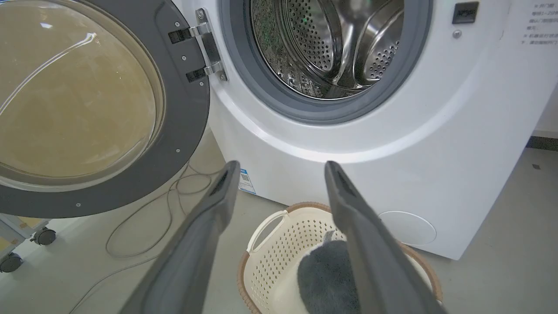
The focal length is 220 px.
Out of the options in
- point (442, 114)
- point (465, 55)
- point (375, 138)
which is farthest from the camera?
point (375, 138)

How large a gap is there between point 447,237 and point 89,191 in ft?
2.25

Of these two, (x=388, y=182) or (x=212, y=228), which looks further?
(x=388, y=182)

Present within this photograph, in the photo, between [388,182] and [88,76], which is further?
[388,182]

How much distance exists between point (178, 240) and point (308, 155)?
41.6cm

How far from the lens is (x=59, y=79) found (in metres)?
0.30

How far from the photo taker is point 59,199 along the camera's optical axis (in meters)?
0.36

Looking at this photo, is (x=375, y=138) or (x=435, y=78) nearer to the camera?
(x=435, y=78)

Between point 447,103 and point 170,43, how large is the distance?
1.485 ft

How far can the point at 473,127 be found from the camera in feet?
0.90

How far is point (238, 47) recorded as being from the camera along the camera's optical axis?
0.42 meters

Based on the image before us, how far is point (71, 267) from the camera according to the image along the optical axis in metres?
0.65

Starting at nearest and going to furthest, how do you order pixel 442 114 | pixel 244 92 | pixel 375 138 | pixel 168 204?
1. pixel 442 114
2. pixel 375 138
3. pixel 244 92
4. pixel 168 204

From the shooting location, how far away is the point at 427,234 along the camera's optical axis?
42.3 cm

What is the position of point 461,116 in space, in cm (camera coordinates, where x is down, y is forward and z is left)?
(-5.1, 27.5, -23.9)

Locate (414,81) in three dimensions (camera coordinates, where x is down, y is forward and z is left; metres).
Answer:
(-0.102, 0.296, -0.189)

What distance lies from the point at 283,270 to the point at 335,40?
66.7cm

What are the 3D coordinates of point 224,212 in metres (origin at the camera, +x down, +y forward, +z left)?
(0.023, 0.085, 0.021)

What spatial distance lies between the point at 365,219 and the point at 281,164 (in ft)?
1.49

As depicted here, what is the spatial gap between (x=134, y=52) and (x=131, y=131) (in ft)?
0.44

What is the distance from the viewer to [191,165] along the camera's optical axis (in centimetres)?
99.2

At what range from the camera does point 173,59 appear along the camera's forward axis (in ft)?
1.28

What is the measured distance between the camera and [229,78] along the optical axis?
47.1 cm
